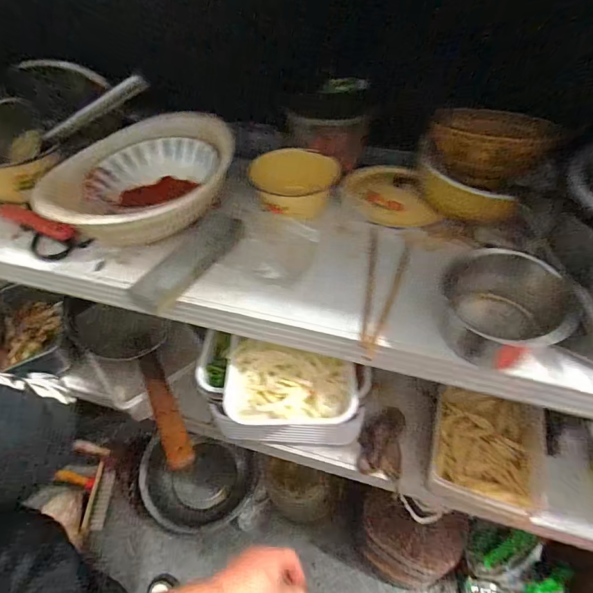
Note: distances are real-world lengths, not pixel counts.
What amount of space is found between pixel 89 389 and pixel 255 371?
483mm

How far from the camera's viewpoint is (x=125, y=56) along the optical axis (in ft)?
3.521

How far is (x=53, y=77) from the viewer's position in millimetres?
881

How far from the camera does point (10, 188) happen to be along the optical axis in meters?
0.672

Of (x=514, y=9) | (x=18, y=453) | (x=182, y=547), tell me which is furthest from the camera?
(x=182, y=547)

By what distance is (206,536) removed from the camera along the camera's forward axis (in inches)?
49.99

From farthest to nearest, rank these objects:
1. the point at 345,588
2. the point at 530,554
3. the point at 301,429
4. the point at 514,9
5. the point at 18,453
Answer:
the point at 345,588 → the point at 530,554 → the point at 301,429 → the point at 514,9 → the point at 18,453

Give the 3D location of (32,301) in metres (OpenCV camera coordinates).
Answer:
(-0.679, 0.012, 1.030)

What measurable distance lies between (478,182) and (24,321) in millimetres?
1071

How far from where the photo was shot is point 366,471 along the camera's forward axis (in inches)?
30.46

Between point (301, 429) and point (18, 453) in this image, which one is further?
point (301, 429)

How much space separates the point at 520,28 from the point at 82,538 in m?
1.656

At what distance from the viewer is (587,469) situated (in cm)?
75.4

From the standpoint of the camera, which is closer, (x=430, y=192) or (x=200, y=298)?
(x=200, y=298)

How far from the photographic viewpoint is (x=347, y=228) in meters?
0.634

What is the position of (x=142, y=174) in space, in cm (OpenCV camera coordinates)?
(-26.2, -20.8, 68.2)

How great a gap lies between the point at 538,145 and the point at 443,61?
0.184 m

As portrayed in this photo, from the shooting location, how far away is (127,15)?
95.7cm

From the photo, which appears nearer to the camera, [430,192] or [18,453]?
[18,453]

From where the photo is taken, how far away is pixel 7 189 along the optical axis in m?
0.672

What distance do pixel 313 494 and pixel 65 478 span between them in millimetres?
791

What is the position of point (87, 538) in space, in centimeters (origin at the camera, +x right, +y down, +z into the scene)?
(-66.8, 77.1, 127.8)

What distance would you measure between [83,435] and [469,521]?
3.946ft
